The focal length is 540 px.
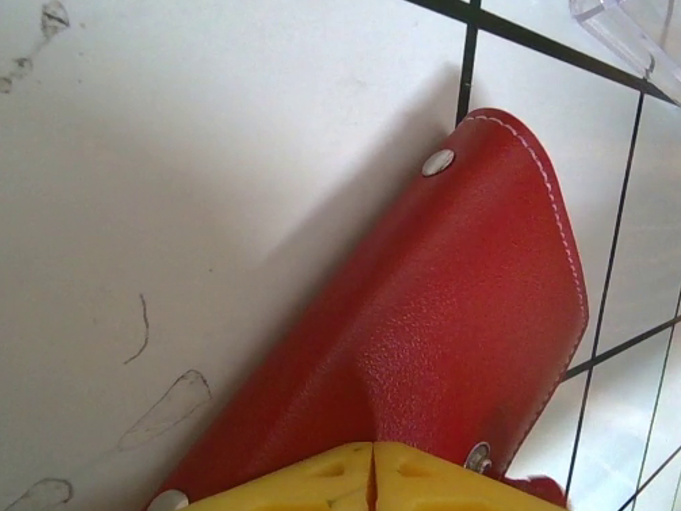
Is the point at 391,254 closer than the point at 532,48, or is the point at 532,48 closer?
the point at 391,254

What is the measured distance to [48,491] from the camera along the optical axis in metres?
0.07

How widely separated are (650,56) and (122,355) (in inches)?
7.14

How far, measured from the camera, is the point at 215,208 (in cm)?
8.1

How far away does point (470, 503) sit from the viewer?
68 mm

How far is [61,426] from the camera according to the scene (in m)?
0.07

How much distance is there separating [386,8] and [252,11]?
0.092 ft

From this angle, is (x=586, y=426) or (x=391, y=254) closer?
(x=391, y=254)

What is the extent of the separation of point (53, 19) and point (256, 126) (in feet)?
0.10

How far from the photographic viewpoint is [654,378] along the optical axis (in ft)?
0.85

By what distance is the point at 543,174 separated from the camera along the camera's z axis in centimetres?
10.5

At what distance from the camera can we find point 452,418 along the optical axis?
10.2 cm

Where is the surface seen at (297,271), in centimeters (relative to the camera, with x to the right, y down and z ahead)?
(-0.7, 0.3, 9.4)

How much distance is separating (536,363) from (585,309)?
0.88 inches

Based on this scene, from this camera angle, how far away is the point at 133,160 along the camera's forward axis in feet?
0.24

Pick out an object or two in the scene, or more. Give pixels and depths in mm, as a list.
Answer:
- card holder (460,309): 98 mm

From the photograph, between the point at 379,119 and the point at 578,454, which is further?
the point at 578,454

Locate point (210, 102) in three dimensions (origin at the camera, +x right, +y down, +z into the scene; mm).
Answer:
(-18, -22, 78)
